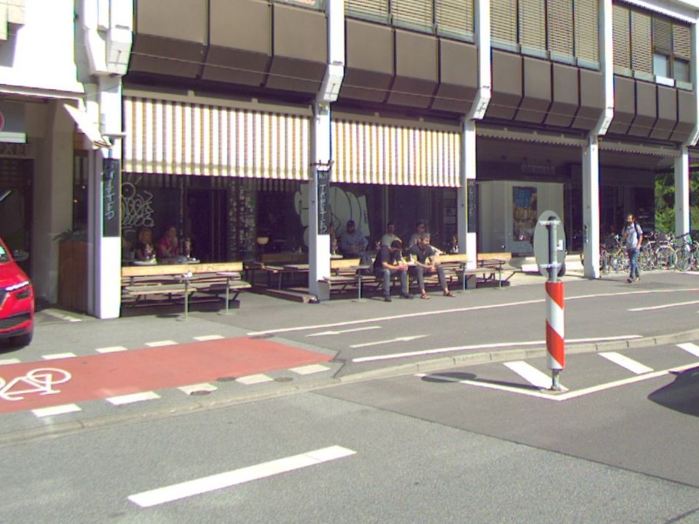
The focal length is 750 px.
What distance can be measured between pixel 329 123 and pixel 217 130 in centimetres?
230

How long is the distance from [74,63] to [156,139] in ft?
5.43

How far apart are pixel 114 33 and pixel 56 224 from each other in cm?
417

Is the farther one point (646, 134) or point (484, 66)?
point (646, 134)

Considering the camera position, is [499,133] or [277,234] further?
[277,234]

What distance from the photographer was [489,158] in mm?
20755

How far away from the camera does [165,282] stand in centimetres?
1264

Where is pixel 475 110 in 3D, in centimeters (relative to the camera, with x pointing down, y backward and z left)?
(-324, -1622, -280)

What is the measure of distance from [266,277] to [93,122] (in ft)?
19.6

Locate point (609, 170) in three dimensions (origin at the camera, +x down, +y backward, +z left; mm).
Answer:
(-2894, -23826, -8565)

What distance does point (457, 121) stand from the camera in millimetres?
16326

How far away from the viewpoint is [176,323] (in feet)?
37.8

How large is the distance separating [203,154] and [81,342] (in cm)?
413

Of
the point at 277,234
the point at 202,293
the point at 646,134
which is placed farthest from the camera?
the point at 277,234

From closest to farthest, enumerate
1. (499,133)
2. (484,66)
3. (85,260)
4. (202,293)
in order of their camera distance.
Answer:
(85,260)
(202,293)
(484,66)
(499,133)

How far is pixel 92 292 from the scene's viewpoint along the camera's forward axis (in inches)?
485

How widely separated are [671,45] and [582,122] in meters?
4.71

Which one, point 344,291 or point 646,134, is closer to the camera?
point 344,291

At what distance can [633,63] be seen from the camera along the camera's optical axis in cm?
1963

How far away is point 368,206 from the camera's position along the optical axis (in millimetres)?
18323

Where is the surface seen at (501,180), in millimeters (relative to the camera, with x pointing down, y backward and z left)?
(-2311, -21465, -4456)

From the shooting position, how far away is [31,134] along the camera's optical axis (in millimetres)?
14434

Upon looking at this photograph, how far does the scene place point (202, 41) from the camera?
12297 millimetres
